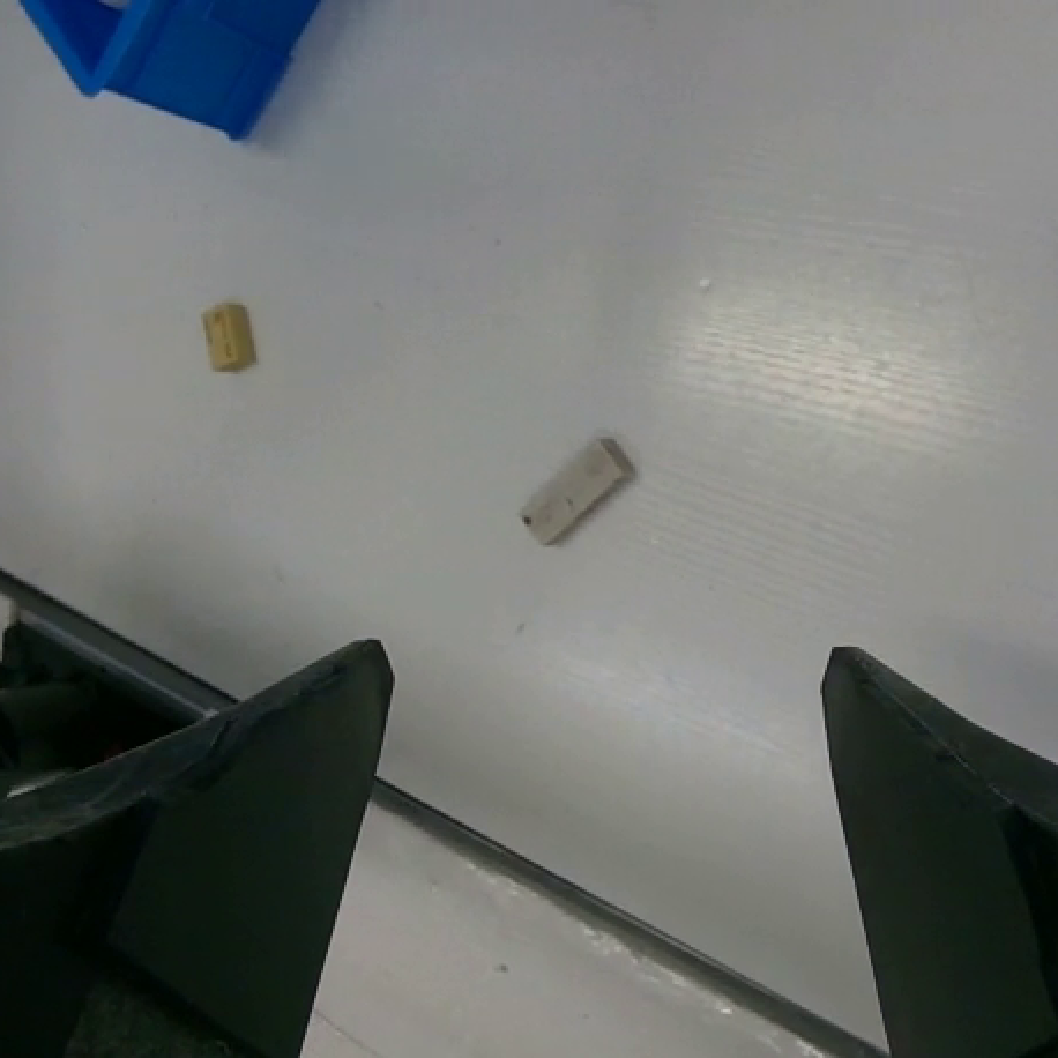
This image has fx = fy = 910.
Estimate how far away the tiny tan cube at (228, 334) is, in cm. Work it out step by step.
True span ≈ 3.6 cm
Opposite edges: (224, 306), (235, 369)
Span in pixels = √((235 - 224)² + (369 - 306)²) = 64 px
Distance from the camera = focal length · true span / span in pixels = 910 · 3.6 / 64 = 51.2 cm
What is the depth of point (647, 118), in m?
0.377
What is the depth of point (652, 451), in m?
0.389
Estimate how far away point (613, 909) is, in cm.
42.0
